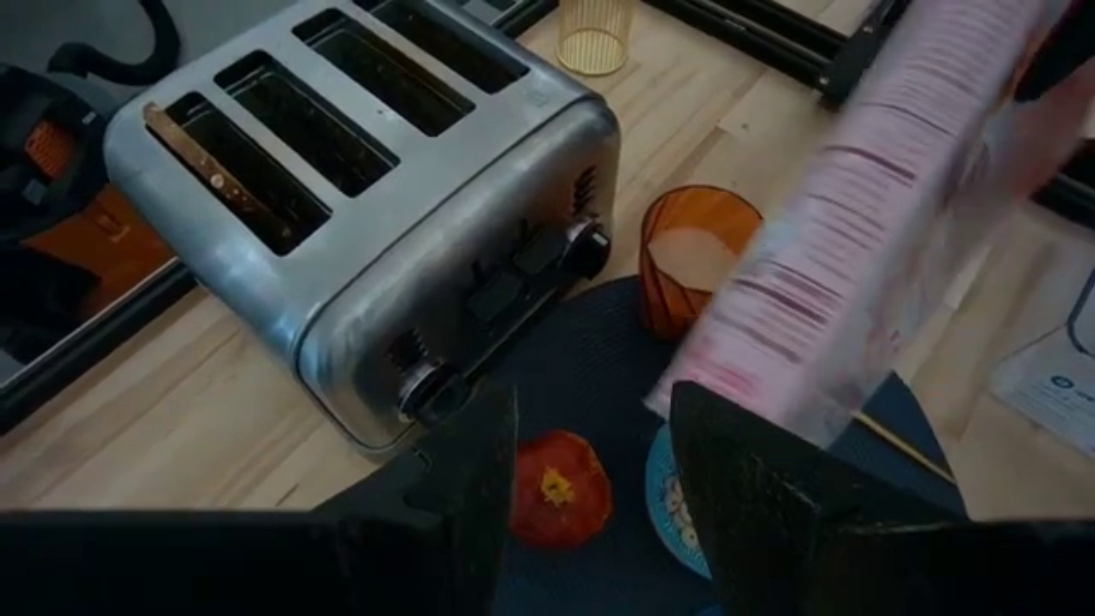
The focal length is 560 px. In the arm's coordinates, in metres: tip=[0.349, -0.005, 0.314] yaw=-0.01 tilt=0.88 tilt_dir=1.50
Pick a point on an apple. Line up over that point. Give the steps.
Apple: at (556, 488)
Going straight down, the gripper lands at: (536, 568)
Error right in the picture ≈ 0.009 m
Error up in the picture ≈ 0.038 m
Picture right, in the arm's axes = (cos(yaw), sin(yaw)) = (cos(-0.01), sin(-0.01)) = (1.000, -0.010)
Picture up, in the arm's axes = (-sin(yaw), cos(yaw)) = (0.010, 1.000)
Move = error right × picture right + error up × picture up = 0.009 × (1.000, -0.010) + 0.038 × (0.010, 1.000) = (0.009, 0.038) m
Goal = tip + move = (0.349, -0.005) + (0.009, 0.038) = (0.358, 0.033) m
Length of the move = √(0.009² + 0.038²) = 0.039 m
Lined up before moving (within 0.02 m)? 0.039 ≥ 0.02, so no
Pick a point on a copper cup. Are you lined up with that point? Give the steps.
Copper cup: at (693, 257)
Going straight down, the gripper lands at: (536, 568)
Error right in the picture ≈ 0.107 m
Error up in the picture ≈ 0.198 m
Picture right, in the arm's axes = (cos(yaw), sin(yaw)) = (cos(-0.01), sin(-0.01)) = (1.000, -0.010)
Picture up, in the arm's axes = (-sin(yaw), cos(yaw)) = (0.010, 1.000)
Move = error right × picture right + error up × picture up = 0.107 × (1.000, -0.010) + 0.198 × (0.010, 1.000) = (0.109, 0.197) m
Goal = tip + move = (0.349, -0.005) + (0.109, 0.197) = (0.458, 0.192) m
Length of the move = √(0.109² + 0.197²) = 0.225 m
Lined up (within 0.02 m)? 0.225 ≥ 0.02, so no
